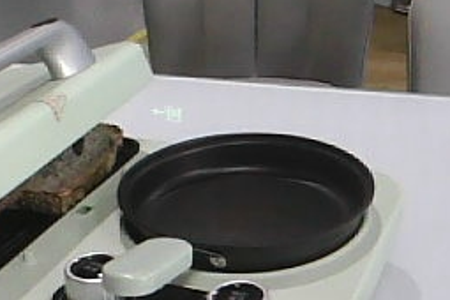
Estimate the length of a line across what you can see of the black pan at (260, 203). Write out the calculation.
Actual span: about 15.6 cm
Edges: (119, 202), (369, 202)
Span in the image = 369 - 119 = 250 px
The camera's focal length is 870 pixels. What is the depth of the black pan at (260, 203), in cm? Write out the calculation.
Depth = focal length * actual span / span in the image = 870 * 15.6 / 250 = 54.3 cm
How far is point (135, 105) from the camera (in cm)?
92.0
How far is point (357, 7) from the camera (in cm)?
169.2
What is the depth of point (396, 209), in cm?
55.7
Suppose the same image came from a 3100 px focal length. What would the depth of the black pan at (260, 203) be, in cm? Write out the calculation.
Depth = focal length * actual span / span in the image = 3100 * 15.6 / 250 = 193.4 cm
